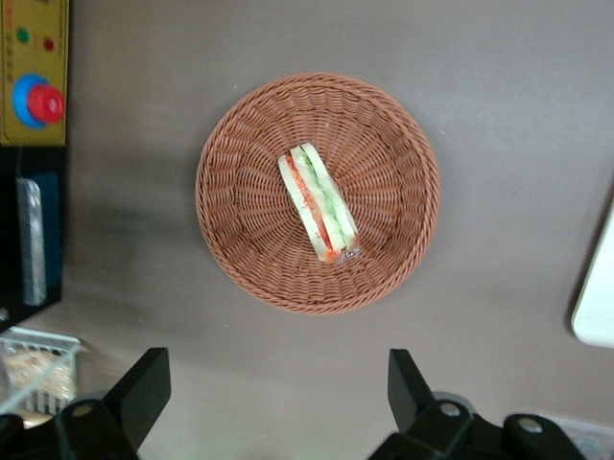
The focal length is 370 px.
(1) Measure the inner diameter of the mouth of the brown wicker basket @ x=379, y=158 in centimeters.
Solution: 28
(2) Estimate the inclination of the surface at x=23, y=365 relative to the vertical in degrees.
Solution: 77
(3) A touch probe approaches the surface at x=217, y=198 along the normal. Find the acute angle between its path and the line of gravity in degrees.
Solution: 59
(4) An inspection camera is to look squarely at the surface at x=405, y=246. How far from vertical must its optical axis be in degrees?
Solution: 66
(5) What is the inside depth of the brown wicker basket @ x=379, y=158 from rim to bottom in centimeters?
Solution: 4
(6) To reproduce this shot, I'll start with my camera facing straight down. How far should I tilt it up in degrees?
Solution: 16
